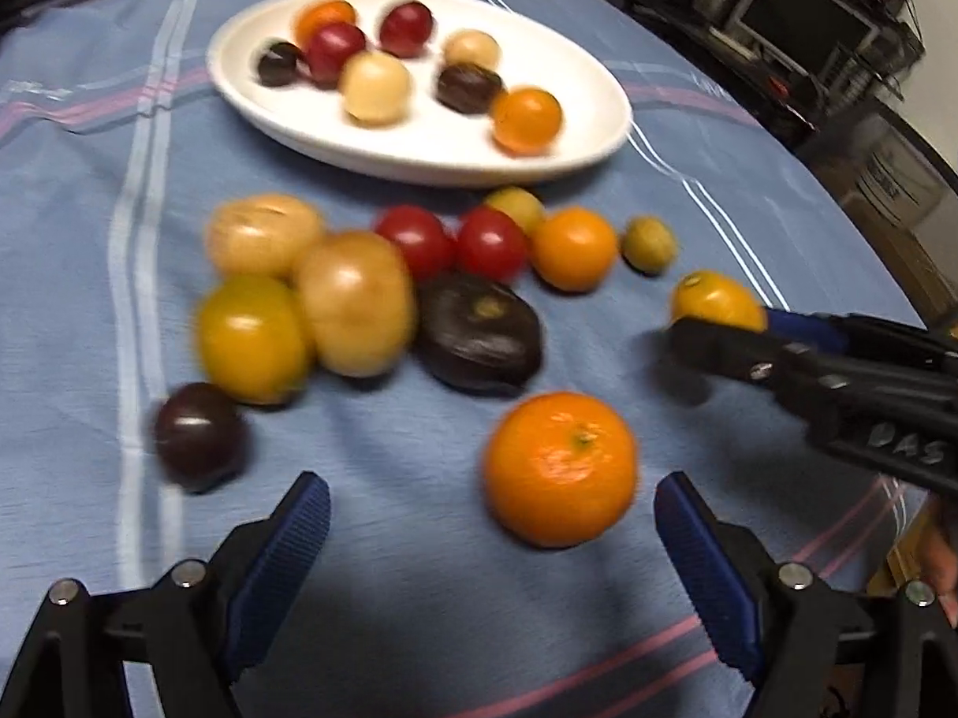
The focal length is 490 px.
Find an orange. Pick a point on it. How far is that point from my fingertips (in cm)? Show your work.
Where the fingertips would meet: pixel (488, 472), depth: about 13.1 cm
Orange: pixel (558, 469), depth: about 12.1 cm
Ahead = object depth - fingertip depth = 12.1 - 13.1 = -1.0 cm
Right of the fingertips: about 1.8 cm
Down from the fingertips: about -0.3 cm
Total distance = sqrt(ahead^2 + right^2 + down^2) = sqrt((-1.0)^2 + 1.8^2 + (-0.3)^2) = 2.1 cm
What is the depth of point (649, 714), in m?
0.11
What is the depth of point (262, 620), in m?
0.07
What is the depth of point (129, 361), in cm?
13.3
